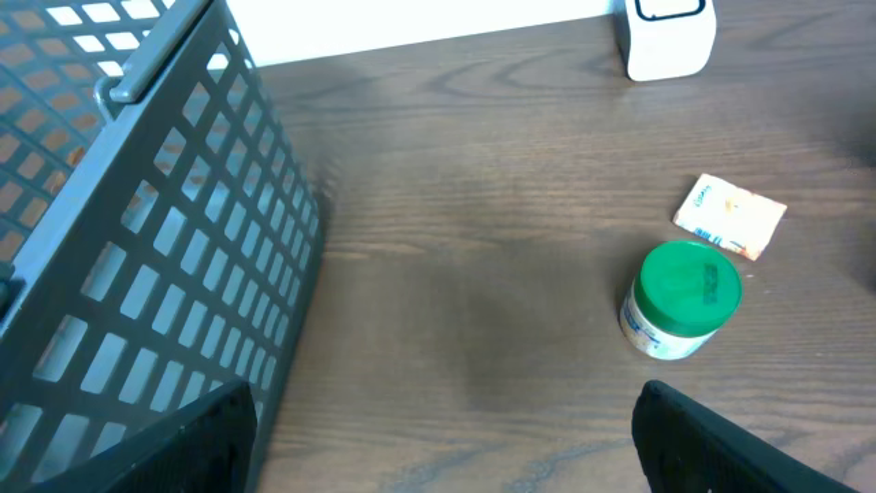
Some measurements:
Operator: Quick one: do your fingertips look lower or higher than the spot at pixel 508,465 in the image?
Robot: Higher.
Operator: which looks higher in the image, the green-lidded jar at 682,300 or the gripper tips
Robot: The green-lidded jar at 682,300.
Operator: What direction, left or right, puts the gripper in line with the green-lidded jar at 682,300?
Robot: Right.
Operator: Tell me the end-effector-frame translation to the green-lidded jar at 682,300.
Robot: Right: 16.5 centimeters, then down: 9.4 centimeters, then forward: 18.6 centimeters.
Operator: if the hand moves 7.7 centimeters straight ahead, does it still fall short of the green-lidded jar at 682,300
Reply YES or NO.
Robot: YES.
